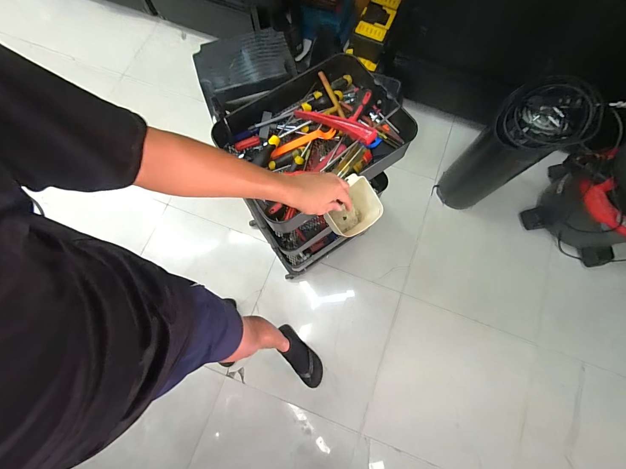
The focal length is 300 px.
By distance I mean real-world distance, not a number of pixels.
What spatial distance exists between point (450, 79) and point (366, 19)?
1.595 feet

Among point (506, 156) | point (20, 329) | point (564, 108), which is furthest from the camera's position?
point (506, 156)

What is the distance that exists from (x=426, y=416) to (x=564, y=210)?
41.05 inches

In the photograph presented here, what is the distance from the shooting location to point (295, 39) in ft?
5.097

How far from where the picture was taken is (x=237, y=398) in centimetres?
124.2

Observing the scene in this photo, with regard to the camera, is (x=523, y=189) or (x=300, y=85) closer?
(x=300, y=85)

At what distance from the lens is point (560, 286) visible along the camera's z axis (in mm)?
1384

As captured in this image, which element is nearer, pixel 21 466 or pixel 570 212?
pixel 21 466

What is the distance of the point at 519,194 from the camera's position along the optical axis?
1453 millimetres

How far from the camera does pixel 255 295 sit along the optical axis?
52.50 inches

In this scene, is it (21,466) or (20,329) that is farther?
(21,466)

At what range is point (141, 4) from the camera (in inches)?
67.24

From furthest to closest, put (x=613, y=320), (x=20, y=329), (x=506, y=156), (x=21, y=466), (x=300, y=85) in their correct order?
(x=613, y=320) → (x=506, y=156) → (x=300, y=85) → (x=21, y=466) → (x=20, y=329)

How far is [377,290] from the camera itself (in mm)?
1352

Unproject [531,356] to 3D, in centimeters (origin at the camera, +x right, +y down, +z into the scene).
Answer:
(93.8, 52.3, 127.0)

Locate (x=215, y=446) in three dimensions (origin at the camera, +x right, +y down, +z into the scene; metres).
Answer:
(-0.393, 0.857, 1.193)

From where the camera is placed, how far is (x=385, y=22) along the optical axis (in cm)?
139.9

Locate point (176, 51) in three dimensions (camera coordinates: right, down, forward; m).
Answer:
(-0.823, -1.102, 1.780)

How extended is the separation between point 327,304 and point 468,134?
1.138 meters

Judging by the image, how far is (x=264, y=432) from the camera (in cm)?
121.9

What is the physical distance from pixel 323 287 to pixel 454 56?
114.8cm

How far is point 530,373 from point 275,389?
1.082 metres

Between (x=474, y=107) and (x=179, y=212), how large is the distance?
154.4 cm
